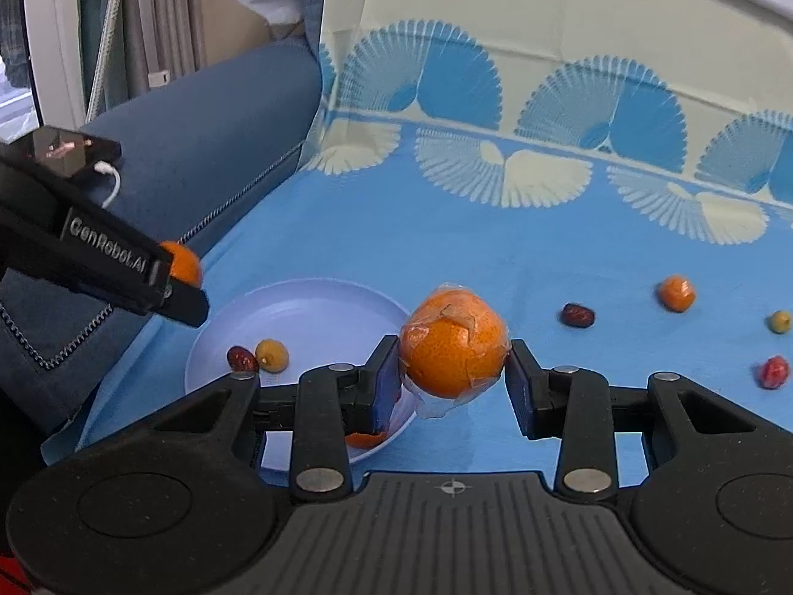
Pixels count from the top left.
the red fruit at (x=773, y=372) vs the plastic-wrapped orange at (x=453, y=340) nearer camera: plastic-wrapped orange
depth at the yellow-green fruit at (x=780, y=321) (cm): 40
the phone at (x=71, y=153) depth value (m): 0.30
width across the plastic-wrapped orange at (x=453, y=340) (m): 0.03
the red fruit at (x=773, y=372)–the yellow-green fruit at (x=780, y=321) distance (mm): 96
